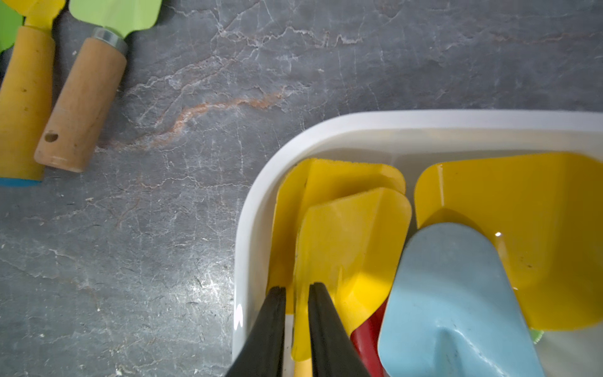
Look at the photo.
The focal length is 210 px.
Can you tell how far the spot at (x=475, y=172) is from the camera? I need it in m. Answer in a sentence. Seen from the camera, the spot at (x=475, y=172) lies at a depth of 0.100 meters.
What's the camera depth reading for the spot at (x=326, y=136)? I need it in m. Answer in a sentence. From the look of it, the spot at (x=326, y=136) is 0.077 meters from the camera.
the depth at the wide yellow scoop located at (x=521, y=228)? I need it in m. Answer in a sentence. From the viewpoint of this photo, the wide yellow scoop located at (x=521, y=228) is 0.100 meters away.
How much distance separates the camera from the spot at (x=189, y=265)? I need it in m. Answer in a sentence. From the lens, the spot at (x=189, y=265) is about 0.155 meters away.
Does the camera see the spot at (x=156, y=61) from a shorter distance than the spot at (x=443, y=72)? No
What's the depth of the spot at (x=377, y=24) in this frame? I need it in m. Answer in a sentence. In camera coordinates, the spot at (x=377, y=24) has a depth of 0.136 meters.
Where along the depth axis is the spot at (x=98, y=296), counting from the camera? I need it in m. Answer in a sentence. Looking through the camera, the spot at (x=98, y=296) is about 0.164 meters away.
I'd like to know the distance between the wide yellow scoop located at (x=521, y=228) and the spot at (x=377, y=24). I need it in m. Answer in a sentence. The Euclidean distance from the wide yellow scoop located at (x=521, y=228) to the spot at (x=377, y=24) measures 0.132 meters.
